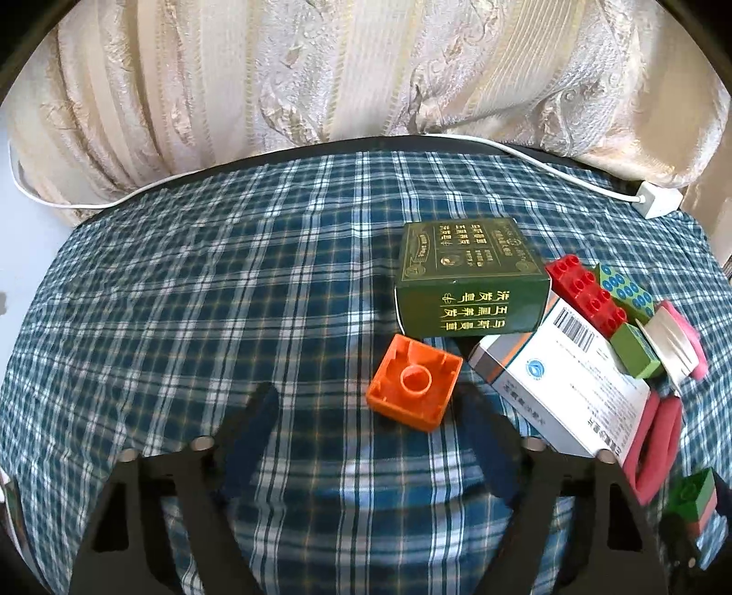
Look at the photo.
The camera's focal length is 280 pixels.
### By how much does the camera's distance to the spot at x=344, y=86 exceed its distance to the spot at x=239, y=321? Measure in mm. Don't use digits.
seventy-six millimetres

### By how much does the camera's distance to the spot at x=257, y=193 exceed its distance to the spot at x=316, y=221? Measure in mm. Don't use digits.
thirty-four millimetres

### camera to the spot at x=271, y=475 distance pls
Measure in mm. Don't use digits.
one hundred six millimetres

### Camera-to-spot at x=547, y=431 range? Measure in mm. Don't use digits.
one hundred two millimetres

